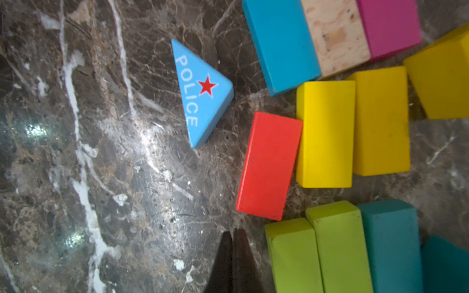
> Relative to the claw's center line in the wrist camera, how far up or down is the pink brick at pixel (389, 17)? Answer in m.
Up by 0.107 m.
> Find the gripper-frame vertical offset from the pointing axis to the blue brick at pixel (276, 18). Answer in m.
Up by 0.107 m.
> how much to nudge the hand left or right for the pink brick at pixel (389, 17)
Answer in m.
Right by 0.088 m.
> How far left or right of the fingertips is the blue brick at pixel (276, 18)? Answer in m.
Right by 0.024 m.
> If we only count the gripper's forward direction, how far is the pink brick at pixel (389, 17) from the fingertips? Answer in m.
0.052 m.
